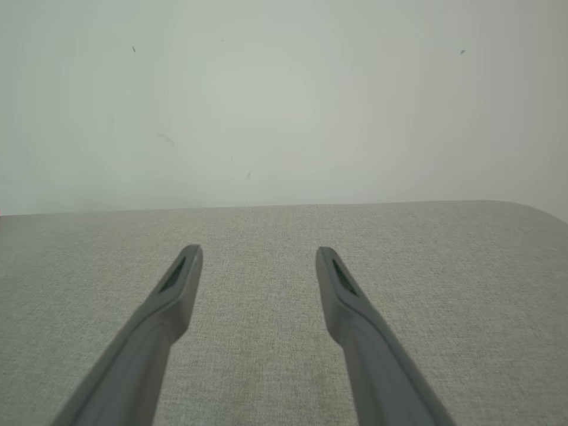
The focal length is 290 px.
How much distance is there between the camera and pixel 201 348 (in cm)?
20.2

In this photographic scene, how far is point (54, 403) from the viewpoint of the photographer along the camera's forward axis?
0.17 meters

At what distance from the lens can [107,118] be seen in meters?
0.54

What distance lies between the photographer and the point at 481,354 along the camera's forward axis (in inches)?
8.00

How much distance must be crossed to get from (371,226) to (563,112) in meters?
0.47

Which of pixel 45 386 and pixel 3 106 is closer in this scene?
pixel 45 386

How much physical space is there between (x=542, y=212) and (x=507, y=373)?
0.32m

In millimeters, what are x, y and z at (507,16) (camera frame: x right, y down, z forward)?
(351, -308, 462)

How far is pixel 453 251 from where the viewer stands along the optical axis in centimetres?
30.8

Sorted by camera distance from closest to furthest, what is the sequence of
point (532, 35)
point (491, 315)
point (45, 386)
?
point (45, 386)
point (491, 315)
point (532, 35)

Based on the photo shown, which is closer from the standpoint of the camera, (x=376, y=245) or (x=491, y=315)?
(x=491, y=315)

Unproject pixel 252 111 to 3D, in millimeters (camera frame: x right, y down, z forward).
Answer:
(-60, -186, 532)

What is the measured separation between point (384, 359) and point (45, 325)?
27.1 centimetres

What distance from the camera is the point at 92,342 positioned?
205 millimetres

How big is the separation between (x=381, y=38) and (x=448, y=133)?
209mm

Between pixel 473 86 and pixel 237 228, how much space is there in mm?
473

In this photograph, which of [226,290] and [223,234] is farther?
[223,234]

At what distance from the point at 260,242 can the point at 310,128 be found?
302 mm

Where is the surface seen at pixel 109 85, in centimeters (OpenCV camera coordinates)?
(-32.2, -23.5, 50.6)

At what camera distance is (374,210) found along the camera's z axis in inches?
15.76

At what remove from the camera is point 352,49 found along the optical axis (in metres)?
0.48

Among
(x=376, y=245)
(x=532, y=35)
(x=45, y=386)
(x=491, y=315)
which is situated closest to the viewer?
(x=45, y=386)

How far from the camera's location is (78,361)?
7.57 inches
